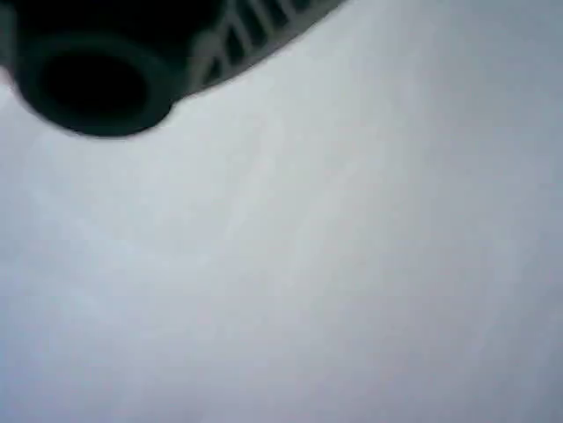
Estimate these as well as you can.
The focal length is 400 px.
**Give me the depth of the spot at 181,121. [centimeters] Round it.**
The spot at 181,121 lies at roughly 22 cm from the camera.

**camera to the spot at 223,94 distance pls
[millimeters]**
From the viewpoint of this photo, the spot at 223,94 is 215 mm away.

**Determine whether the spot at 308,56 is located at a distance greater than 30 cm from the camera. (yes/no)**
no

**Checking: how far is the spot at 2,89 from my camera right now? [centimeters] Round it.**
In camera coordinates, the spot at 2,89 has a depth of 21 cm.

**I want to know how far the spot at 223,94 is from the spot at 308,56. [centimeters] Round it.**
In the real scene, the spot at 223,94 and the spot at 308,56 are separated by 5 cm, point to point.

